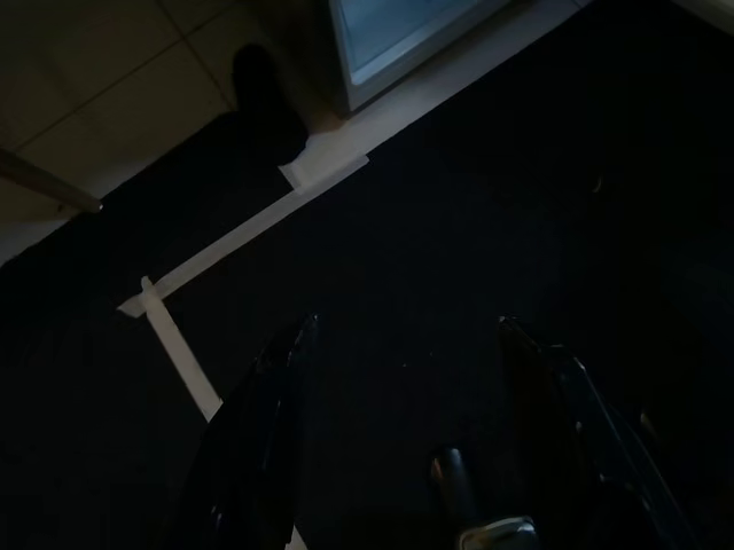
What's the range from the camera to the mat seen at column 460, row 228? Give it in centimetres.
Answer:
Around 72.6 centimetres.
What's the range from the camera to pixel column 279, row 403? Give it in centimetres.
Answer:
Around 7.8 centimetres.
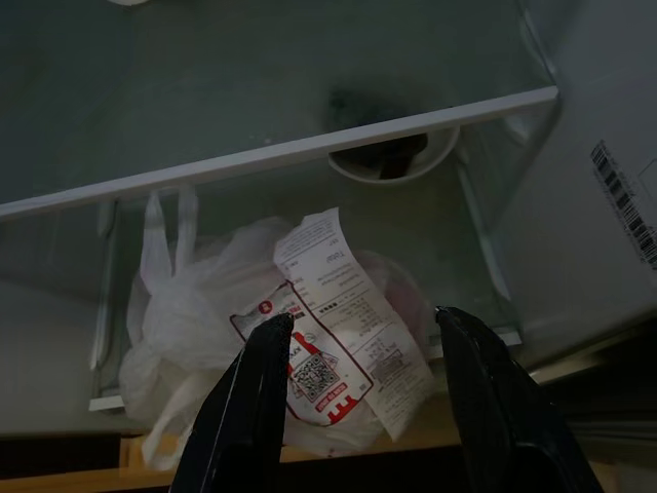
What's the range from the camera to the printed receipt seen at column 345, row 307? Give it in centimetres.
Answer:
Around 28.1 centimetres.
What's the range from the camera to the barcode label seen at column 626, row 199? Give it in centimetres.
Answer:
Around 20.6 centimetres.
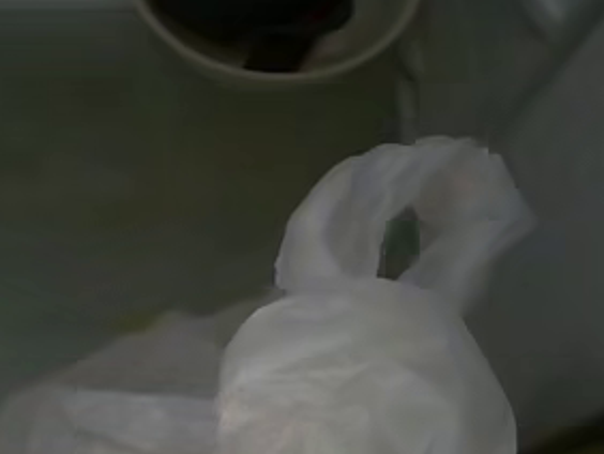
What's the range from the camera to the knotted white plastic bag seen at column 354, row 390? Give it in centimetres.
Answer:
Around 8.9 centimetres.
What's the range from the camera to pixel column 165, row 9? Give it in centimetres.
Answer:
Around 45.6 centimetres.
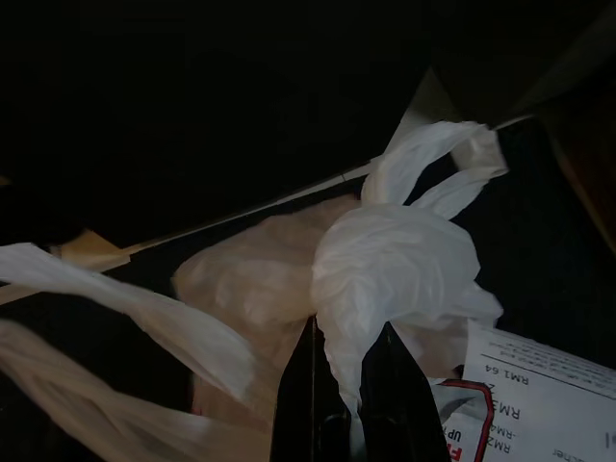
What's the range from the camera to pixel column 167, row 105? Give it in centimetres.
Answer:
Around 39.3 centimetres.
What's the range from the camera to the white crumpled plastic bag seen at column 394, row 261? Give it in centimetres.
Answer:
Around 9.5 centimetres.
